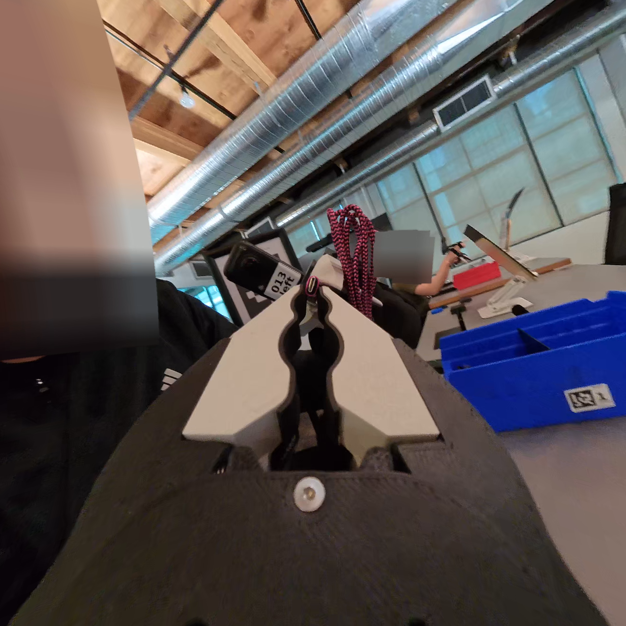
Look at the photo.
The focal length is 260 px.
Tell me how far into the scene the white table @ (558, 491) sits, measured from the camera. Use inches. Reply in plain English.
The camera is 10.2 inches from the white table @ (558, 491).
Between the plug @ (311, 283) and the point at (500, 590), which is nearer the lens? Reply in plain English.
the point at (500, 590)
What's farther from the viewpoint: the point at (202, 210) or the blue divided bin @ (525, 365)? Reply in plain English.
the point at (202, 210)
Is the point at (543, 265) further back in the scene than the point at (175, 45)? Yes or no?
no
Give me the direct distance from the white table @ (558, 491) to the blue divided bin @ (525, 365). Use inches. Reply in plain English.
Roughly 5.3 inches.
